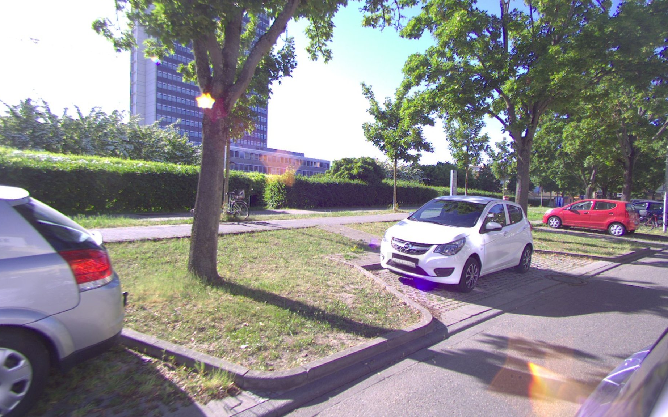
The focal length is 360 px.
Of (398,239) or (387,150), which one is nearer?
(398,239)

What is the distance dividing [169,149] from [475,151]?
2470 centimetres

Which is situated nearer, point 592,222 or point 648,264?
point 648,264

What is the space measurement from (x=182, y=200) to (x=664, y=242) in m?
17.7

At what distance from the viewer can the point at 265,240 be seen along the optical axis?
27.5 ft

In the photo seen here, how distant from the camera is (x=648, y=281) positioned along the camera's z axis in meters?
6.97

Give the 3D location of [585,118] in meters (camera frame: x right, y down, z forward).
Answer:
(12.18, -4.20, 17.54)

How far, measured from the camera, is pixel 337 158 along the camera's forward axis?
26109 mm

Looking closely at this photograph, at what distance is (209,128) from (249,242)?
345 centimetres

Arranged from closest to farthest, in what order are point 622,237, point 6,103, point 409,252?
point 409,252 < point 622,237 < point 6,103

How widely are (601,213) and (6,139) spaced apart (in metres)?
32.9

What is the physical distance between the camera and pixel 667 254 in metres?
10.6

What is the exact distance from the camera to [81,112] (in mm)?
25625

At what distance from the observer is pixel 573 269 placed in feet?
25.6

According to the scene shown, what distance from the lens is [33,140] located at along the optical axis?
75.0 ft

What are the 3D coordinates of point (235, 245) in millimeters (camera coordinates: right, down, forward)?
(-2126, 760, 7692)

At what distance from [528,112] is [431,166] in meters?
63.9

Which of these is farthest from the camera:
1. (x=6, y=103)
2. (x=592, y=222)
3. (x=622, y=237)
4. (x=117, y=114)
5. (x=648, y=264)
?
(x=117, y=114)

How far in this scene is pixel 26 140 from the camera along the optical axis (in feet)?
72.5

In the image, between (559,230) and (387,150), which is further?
(387,150)

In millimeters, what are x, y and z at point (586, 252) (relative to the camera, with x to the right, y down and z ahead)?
(6509, 1107, 9417)

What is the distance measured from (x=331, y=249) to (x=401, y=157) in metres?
11.4

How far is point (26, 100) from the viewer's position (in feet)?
74.1
